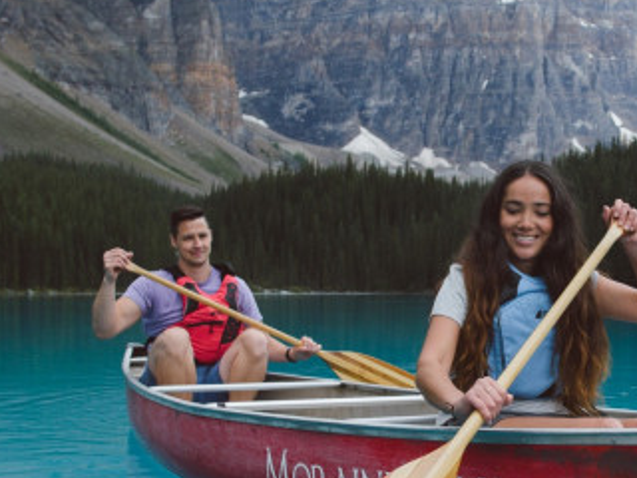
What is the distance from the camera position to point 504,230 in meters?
5.94

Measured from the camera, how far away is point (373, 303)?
76406mm

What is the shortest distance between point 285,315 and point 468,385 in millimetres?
48376

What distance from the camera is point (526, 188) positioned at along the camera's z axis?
19.3 ft

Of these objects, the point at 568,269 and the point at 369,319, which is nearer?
the point at 568,269

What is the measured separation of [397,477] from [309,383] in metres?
5.19

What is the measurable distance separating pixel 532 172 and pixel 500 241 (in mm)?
437

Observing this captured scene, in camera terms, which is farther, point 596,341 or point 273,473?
point 273,473

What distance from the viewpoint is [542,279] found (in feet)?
19.8

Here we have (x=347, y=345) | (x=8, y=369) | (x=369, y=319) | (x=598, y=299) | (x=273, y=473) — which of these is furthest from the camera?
(x=369, y=319)

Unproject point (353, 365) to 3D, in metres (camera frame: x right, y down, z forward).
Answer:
(0.40, 1.46, 12.15)

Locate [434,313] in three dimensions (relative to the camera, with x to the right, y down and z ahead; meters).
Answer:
(0.64, 0.41, 5.78)

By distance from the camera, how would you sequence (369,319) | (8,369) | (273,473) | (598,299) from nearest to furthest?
1. (598,299)
2. (273,473)
3. (8,369)
4. (369,319)

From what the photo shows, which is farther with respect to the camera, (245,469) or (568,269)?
(245,469)

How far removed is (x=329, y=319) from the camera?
48565 millimetres

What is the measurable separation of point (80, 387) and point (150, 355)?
9532mm

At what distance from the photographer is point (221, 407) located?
8712mm

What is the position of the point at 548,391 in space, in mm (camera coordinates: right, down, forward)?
(1368, 909, 6117)

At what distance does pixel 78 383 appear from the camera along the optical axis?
68.0 ft

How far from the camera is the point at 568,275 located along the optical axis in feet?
19.7

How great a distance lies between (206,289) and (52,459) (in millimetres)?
2953

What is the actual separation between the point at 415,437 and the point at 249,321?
4940 mm

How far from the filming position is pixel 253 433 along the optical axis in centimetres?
813
